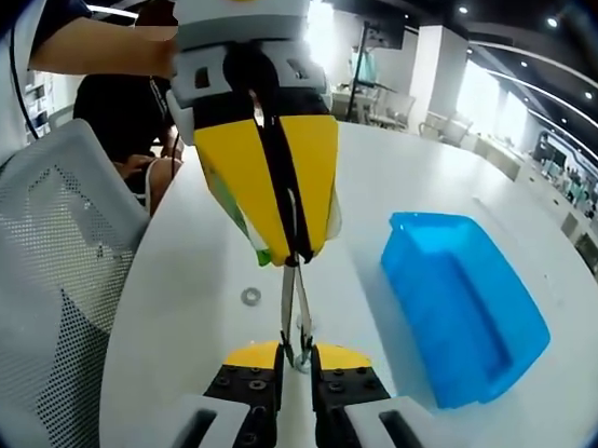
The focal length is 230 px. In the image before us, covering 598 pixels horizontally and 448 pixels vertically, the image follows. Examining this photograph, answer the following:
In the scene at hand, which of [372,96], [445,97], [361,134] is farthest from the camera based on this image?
[445,97]

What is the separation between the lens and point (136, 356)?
0.365 ft

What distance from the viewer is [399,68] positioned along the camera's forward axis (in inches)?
117.20

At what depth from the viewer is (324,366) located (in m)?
0.08

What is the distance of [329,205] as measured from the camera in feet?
0.24

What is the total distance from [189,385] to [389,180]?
1.275ft

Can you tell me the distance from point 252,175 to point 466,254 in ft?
0.82

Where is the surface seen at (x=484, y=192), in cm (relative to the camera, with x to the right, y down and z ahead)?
(46.4, -8.9, 43.2)

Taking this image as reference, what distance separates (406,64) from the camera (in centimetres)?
293.1

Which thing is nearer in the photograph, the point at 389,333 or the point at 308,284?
the point at 389,333

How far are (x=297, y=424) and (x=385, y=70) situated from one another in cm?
423.6

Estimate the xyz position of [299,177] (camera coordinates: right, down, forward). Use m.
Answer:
(0.000, -0.015, 0.072)

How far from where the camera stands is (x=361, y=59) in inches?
56.96

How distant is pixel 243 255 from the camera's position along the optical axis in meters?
0.20

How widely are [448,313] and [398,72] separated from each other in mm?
4275

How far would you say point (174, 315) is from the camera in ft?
0.48

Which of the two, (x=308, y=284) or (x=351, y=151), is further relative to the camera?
(x=351, y=151)

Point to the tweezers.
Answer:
(295, 302)
